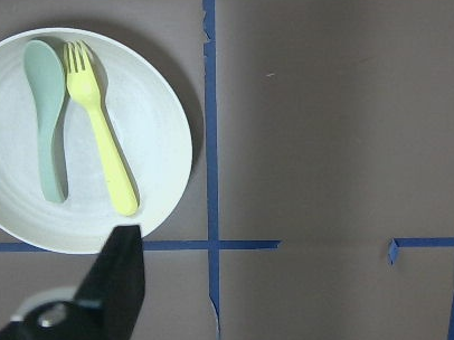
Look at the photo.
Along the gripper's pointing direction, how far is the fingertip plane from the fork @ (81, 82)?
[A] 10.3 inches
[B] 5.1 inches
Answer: A
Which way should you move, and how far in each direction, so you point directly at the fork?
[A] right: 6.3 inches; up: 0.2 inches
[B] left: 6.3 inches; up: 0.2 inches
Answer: B
